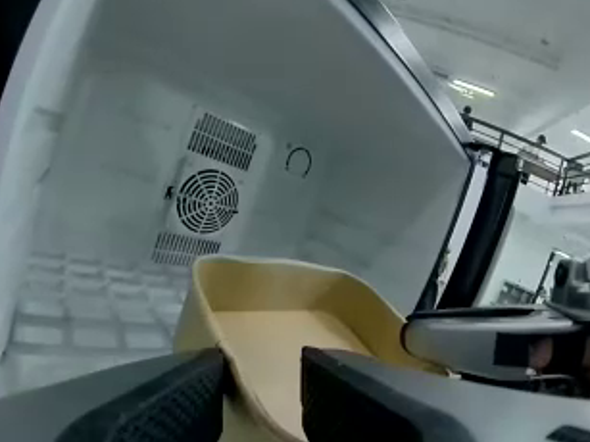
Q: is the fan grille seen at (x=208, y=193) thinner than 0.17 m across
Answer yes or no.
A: Yes.
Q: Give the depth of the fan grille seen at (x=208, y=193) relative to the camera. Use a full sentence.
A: Seen from the camera, the fan grille seen at (x=208, y=193) lies at a depth of 34.3 cm.
